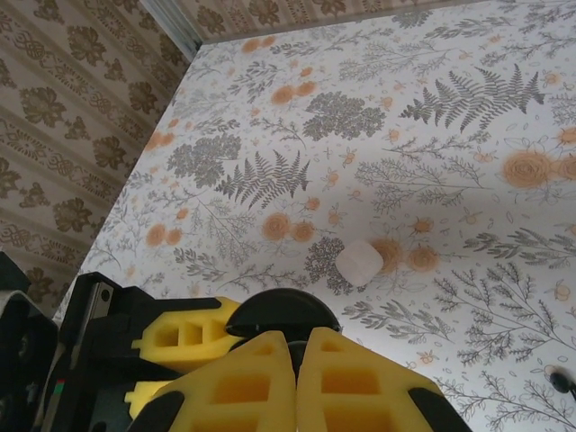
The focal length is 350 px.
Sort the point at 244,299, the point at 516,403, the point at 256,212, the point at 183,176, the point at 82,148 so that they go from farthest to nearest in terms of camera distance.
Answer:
the point at 82,148
the point at 183,176
the point at 256,212
the point at 244,299
the point at 516,403

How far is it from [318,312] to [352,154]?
357 millimetres

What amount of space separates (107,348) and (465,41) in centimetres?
53.5

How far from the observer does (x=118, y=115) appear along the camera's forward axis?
0.706 m

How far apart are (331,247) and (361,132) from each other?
0.166 metres

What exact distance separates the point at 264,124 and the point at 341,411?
541 mm

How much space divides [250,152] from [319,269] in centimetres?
23.4

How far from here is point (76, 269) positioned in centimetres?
67.6

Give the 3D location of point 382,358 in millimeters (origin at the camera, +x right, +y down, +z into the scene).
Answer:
(20, 31, 75)

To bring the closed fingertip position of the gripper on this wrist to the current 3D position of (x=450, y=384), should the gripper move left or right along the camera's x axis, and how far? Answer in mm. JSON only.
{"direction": "right", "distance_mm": 141}

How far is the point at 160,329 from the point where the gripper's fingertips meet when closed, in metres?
0.082

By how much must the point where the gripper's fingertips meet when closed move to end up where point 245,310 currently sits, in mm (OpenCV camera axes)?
(-19, 2, 46)

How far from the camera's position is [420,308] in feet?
1.143

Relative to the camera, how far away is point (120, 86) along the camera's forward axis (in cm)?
70.2

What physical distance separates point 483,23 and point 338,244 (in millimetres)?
360

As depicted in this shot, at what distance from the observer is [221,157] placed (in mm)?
574

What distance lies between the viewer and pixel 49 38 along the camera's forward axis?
0.587 metres

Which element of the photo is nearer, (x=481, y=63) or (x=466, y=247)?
(x=466, y=247)

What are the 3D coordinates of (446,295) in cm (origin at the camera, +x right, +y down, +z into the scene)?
(15.3, 7.8, 34.3)

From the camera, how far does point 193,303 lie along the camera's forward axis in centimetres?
15.8

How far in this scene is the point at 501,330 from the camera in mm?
311

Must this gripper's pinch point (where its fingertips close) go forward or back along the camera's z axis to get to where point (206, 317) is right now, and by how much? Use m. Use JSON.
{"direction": "forward", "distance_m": 0.062}

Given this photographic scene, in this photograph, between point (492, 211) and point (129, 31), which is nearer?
point (492, 211)

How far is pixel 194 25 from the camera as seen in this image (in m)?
0.785

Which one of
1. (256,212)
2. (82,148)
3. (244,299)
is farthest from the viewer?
(82,148)

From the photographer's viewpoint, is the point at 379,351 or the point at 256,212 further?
the point at 256,212

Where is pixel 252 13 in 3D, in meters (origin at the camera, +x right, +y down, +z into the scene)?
(-0.077, -0.406, 0.699)
